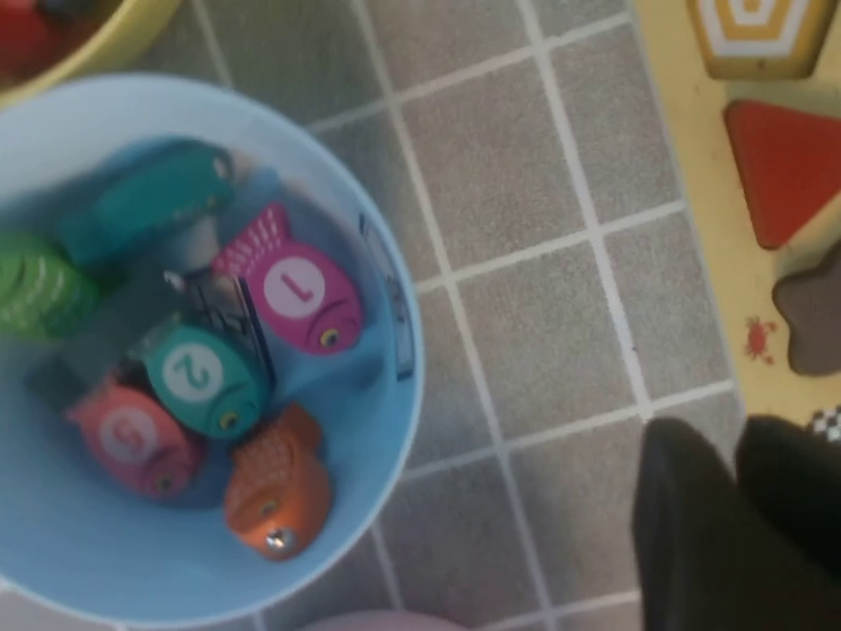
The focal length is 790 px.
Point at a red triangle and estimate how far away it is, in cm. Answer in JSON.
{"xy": [786, 150], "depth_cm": 18.7}
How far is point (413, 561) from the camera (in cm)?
21.6
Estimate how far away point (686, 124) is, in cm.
19.5
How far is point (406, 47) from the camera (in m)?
0.20
